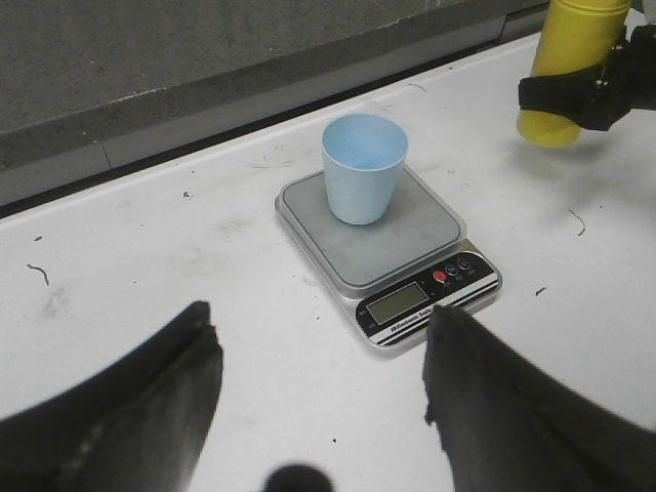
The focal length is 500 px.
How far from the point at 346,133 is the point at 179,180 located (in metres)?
0.212

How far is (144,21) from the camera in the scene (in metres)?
0.593

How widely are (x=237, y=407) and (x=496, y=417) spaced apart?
0.342 m

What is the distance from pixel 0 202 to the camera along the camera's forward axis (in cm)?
51.0

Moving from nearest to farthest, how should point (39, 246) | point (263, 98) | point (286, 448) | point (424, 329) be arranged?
point (286, 448) → point (424, 329) → point (39, 246) → point (263, 98)

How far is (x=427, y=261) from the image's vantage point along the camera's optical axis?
46.0 centimetres

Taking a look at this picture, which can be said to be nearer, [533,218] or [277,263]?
[277,263]

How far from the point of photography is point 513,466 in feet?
0.263

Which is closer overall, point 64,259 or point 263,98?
point 64,259

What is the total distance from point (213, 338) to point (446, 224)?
0.391 m

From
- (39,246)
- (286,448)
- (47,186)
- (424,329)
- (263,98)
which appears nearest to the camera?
(286,448)

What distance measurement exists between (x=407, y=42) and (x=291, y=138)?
0.666 feet

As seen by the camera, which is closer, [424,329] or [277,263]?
[424,329]

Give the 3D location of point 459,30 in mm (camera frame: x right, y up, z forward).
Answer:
(182, 269, 704)

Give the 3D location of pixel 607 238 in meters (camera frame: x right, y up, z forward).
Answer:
(0.287, -0.016, 0.522)

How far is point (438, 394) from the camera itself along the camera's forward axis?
11.1 centimetres

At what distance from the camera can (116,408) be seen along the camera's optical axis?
2.93 inches

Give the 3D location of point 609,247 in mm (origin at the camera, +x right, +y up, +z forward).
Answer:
(284, -25, 514)

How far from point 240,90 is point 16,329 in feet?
1.040

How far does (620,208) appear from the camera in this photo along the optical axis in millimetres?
551

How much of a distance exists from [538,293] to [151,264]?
1.202 feet

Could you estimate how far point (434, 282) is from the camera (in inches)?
17.75

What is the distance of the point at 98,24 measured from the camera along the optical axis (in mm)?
572
